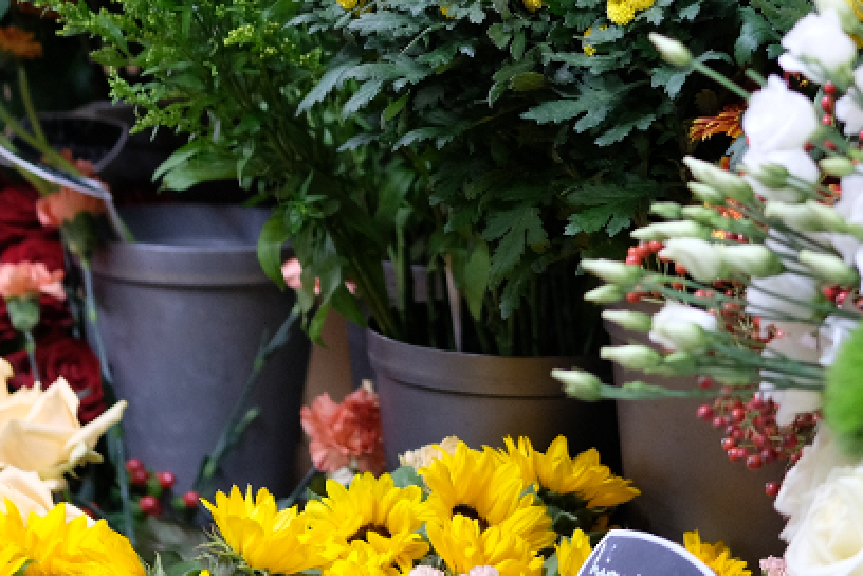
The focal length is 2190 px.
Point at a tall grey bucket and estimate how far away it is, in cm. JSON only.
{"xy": [199, 342], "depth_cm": 190.2}
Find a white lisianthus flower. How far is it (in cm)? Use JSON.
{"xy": [849, 549], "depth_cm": 108.3}
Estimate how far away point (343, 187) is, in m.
1.682
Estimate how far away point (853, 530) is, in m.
1.083
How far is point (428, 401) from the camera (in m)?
1.633
